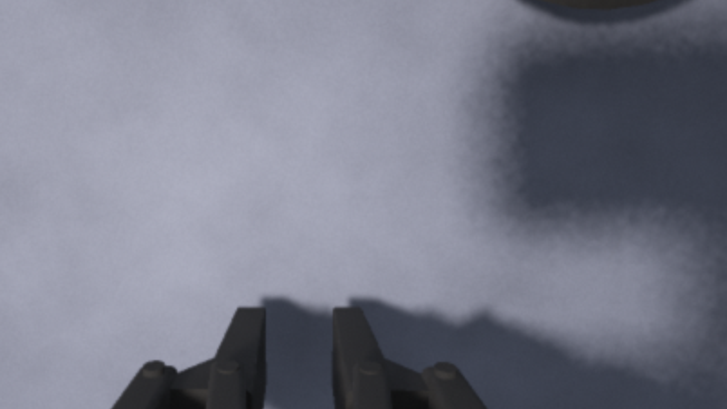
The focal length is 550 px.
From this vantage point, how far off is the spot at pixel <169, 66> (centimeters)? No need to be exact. 15 cm
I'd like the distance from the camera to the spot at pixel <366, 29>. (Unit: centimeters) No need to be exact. 15 cm
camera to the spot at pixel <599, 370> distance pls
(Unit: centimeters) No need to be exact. 17 cm
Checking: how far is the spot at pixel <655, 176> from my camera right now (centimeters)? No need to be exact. 16 cm
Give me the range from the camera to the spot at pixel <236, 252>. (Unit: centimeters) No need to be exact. 16 cm
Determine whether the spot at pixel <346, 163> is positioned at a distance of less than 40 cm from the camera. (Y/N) Y
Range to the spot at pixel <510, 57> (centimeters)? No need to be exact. 16 cm
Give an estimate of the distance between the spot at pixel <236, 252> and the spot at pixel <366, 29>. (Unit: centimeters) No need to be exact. 7 cm
